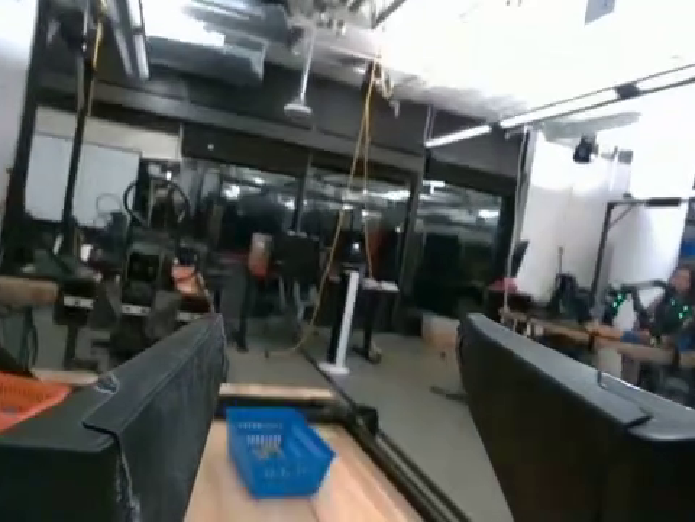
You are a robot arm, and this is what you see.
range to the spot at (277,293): 428 centimetres.
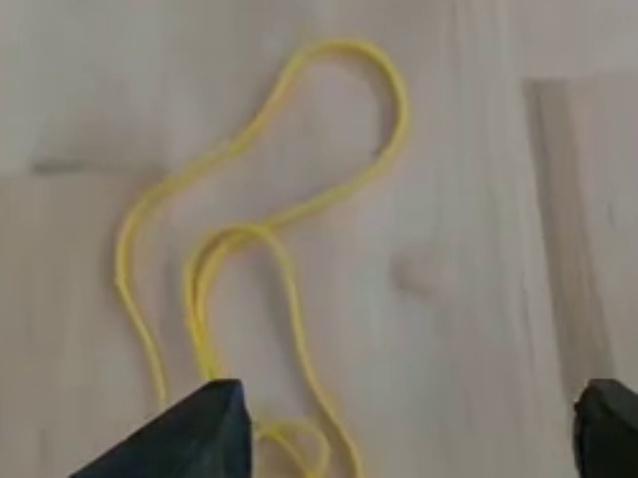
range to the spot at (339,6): 21 centimetres.
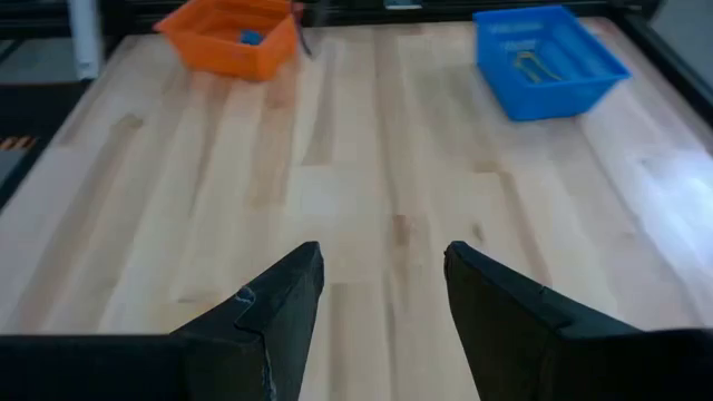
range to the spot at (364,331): 27 centimetres.
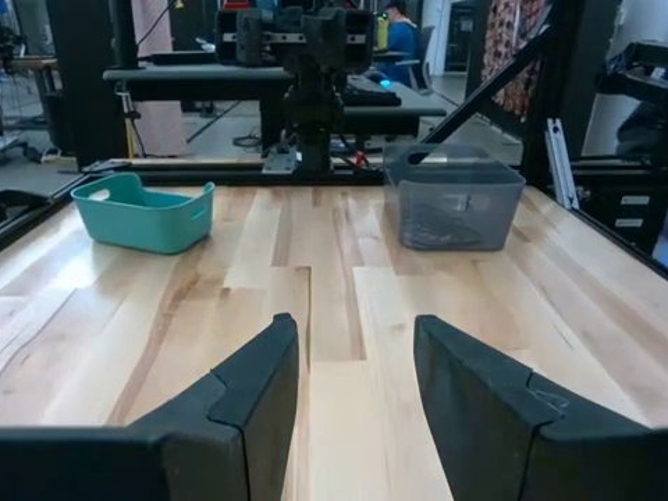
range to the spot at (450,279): 46 centimetres.
